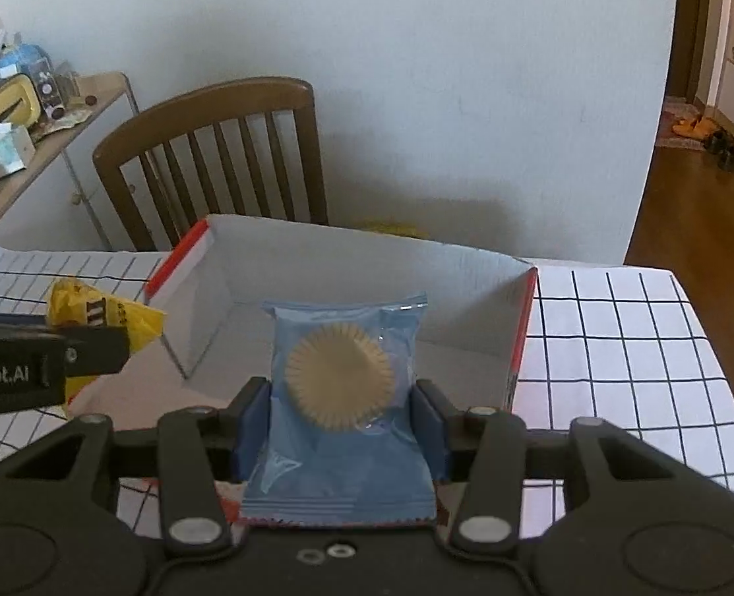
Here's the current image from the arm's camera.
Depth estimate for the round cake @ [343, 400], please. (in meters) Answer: 0.128
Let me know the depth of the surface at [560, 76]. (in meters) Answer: 0.931
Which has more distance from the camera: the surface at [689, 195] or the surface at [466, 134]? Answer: surface at [689, 195]
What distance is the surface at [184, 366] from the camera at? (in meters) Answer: 0.406
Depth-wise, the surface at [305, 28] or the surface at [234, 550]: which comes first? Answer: surface at [234, 550]
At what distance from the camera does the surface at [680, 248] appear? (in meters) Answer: 1.553
